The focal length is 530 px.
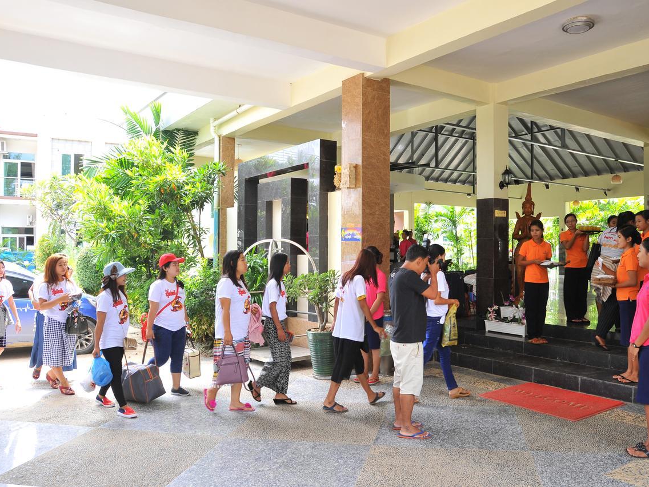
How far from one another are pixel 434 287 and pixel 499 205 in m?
3.72

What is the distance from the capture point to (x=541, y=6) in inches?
188

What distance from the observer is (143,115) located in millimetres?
11644

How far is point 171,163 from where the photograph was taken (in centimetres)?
929

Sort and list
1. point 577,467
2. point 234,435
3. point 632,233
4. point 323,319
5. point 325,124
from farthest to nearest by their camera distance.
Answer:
1. point 325,124
2. point 323,319
3. point 632,233
4. point 234,435
5. point 577,467

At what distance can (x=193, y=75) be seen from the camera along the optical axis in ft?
25.5

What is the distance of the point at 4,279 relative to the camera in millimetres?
6285

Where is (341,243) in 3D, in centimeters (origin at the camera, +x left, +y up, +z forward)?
(-24, 0, 720)

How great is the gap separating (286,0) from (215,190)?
15.5 feet

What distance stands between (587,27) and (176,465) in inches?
238

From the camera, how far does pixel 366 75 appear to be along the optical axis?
273 inches

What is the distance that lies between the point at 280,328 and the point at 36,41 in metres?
4.80

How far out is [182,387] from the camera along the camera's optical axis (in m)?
5.71

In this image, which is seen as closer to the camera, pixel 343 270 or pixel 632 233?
pixel 632 233

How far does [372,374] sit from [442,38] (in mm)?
3831

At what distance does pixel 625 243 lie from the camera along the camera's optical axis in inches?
213

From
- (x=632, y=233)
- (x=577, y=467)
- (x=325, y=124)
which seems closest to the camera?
(x=577, y=467)

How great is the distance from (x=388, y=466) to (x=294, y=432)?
98 cm

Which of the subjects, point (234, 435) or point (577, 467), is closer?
point (577, 467)

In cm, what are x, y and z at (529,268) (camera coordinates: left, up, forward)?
(-265, -32, 679)

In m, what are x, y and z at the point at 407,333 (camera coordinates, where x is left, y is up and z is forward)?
(-0.66, -0.72, 4.20)

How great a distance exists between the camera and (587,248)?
7.58m

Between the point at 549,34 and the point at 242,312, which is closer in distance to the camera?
the point at 242,312
